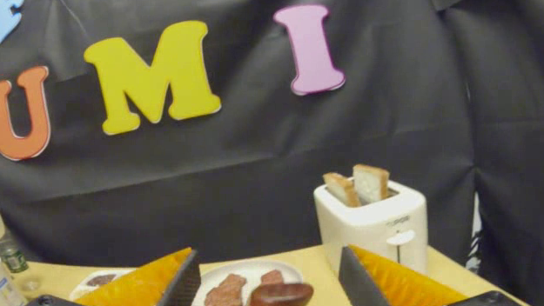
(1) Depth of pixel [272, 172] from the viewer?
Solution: 783 millimeters.
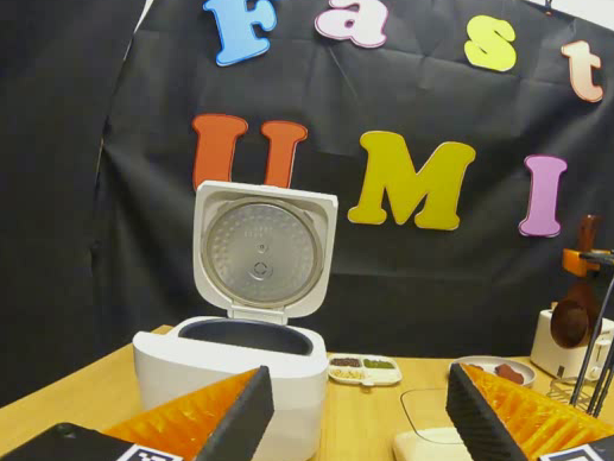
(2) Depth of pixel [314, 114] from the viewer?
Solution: 1039 millimeters.
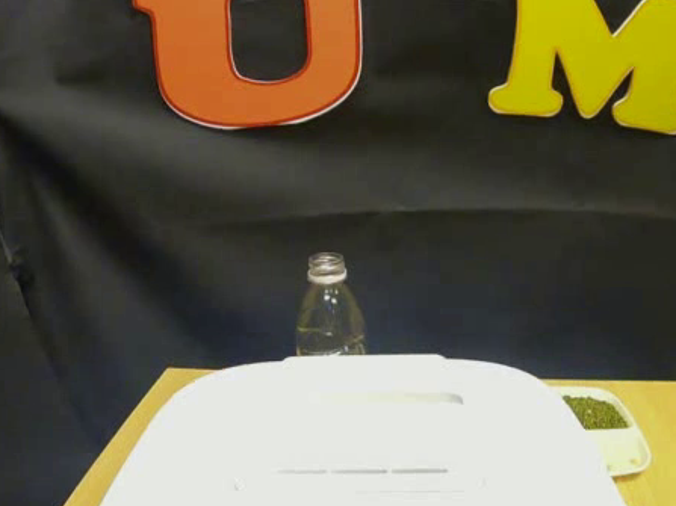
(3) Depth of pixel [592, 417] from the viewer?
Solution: 451 millimeters.
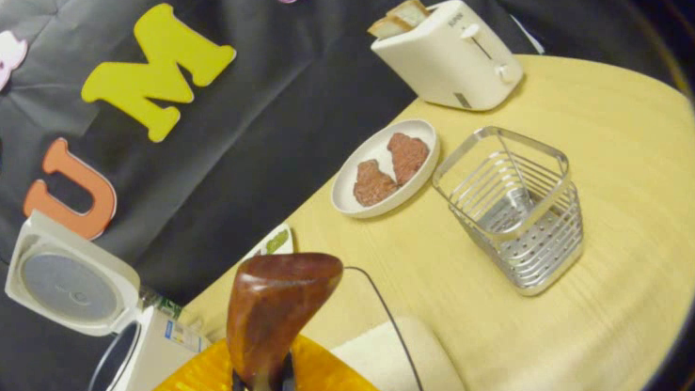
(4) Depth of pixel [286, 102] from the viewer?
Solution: 768 millimeters.
